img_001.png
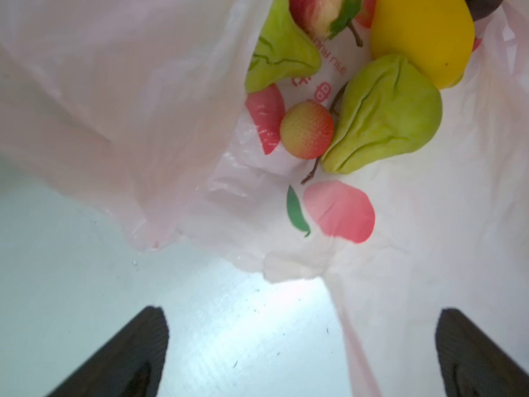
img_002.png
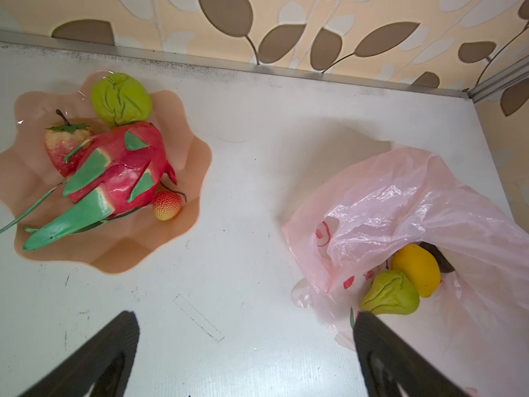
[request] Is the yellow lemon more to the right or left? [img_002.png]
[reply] Right.
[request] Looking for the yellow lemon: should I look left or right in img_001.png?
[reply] Right.
